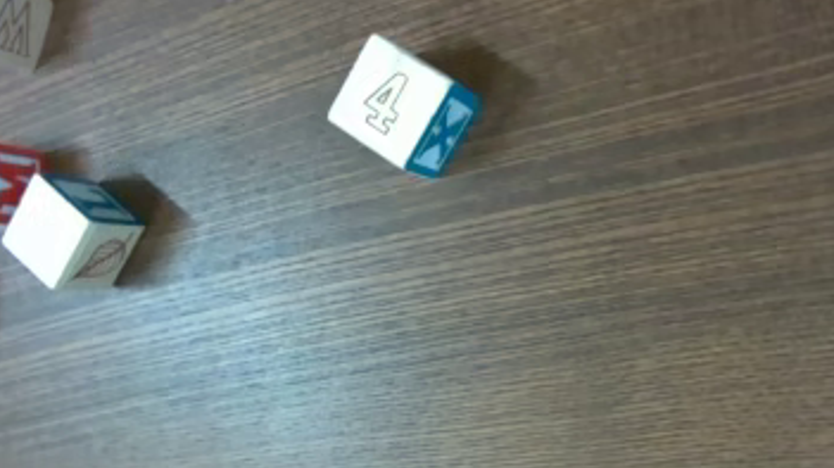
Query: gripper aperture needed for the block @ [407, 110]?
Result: about 40 millimeters
